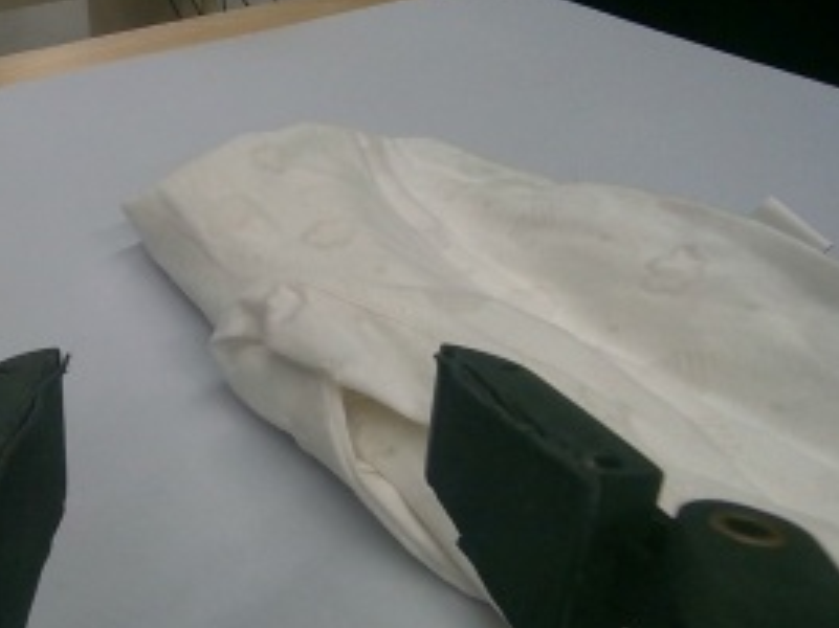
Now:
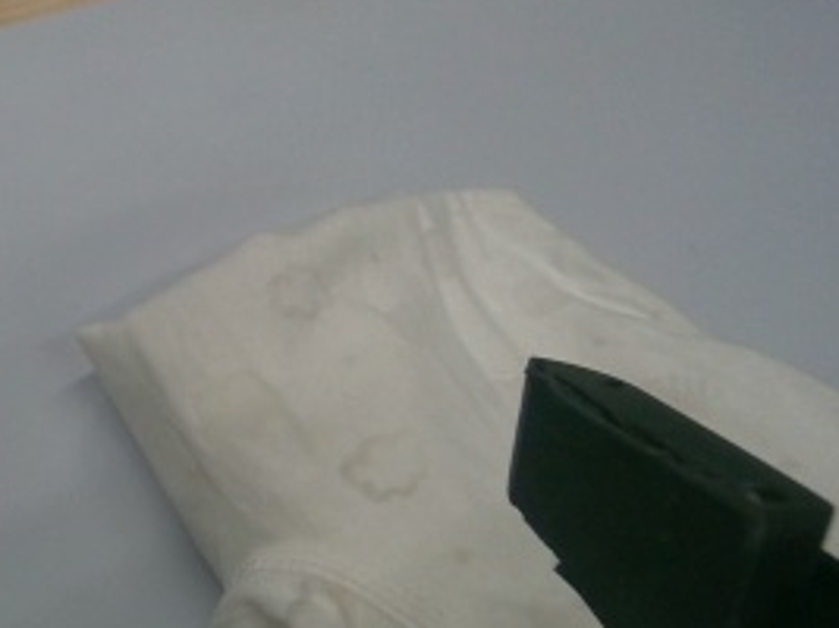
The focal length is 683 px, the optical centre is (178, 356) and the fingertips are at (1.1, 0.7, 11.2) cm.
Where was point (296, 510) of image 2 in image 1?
[271, 259]
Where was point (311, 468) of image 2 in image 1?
[280, 238]
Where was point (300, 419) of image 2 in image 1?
[272, 216]
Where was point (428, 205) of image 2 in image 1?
[366, 135]
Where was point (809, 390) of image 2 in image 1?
[621, 196]
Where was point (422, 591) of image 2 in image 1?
[353, 285]
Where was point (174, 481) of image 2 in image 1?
[188, 276]
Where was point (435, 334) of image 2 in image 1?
[369, 195]
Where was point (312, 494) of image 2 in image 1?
[281, 250]
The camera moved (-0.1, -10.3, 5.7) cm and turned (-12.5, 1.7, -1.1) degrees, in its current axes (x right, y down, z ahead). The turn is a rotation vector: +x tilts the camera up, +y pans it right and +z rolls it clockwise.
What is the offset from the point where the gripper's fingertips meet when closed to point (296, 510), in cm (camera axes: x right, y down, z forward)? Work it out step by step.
Match in image 1: (271, 259)
Lens distortion: small
Corrected for the turn = (271, 259) rotated by (12.5, -1.7, 1.1) degrees = (258, 102)
Disparity in y = 102 - 510 = -408 px
Pixels from centre = 102 - 356 = -254 px
Depth = (focal length * move down - pixels from centre * move ahead) / disparity = (683 * (-10.3) - (-254) * 5.7) / (-408) = (-7034.9 - (-1447.8)) / (-408) = -5587.1 / (-408) = 13.7 cm
Right of the camera = (x - centre x) * depth / focal length = (296 - 178) * 13.7 / 683 = 2.4 cm
Down from the camera = (y - centre y) * depth / focal length = (510 - 356) * 13.7 / 683 = 3.1 cm
Offset = (right, down, depth) - fingertips = (2.4, 3.1, 13.7) - (1.1, 0.7, 11.2) = (1.3, 2.4, 2.5) cm
Between the fingers? no
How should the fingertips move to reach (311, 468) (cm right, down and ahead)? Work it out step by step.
Match in image 1: (280, 238)
Lens distortion: small
Corrected for the turn = (280, 238) rotated by (12.5, -1.7, 1.1) degrees = (269, 79)
Disparity in y = 79 - 468 = -389 px
Pixels from centre = 79 - 356 = -277 px
Depth = (focal length * move down - pixels from centre * move ahead) / disparity = (683 * (-10.3) - (-277) * 5.7) / (-389) = (-7034.9 - (-1578.9)) / (-389) = -5456 / (-389) = 14.0 cm
Right of the camera = (x - centre x) * depth / focal length = (311 - 178) * 14.0 / 683 = 2.7 cm
Down from the camera = (y - centre y) * depth / focal length = (468 - 356) * 14.0 / 683 = 2.3 cm
Offset = (right, down, depth) - fingertips = (2.7, 2.3, 14.0) - (1.1, 0.7, 11.2) = (1.6, 1.6, 2.8) cm
Between the fingers? no
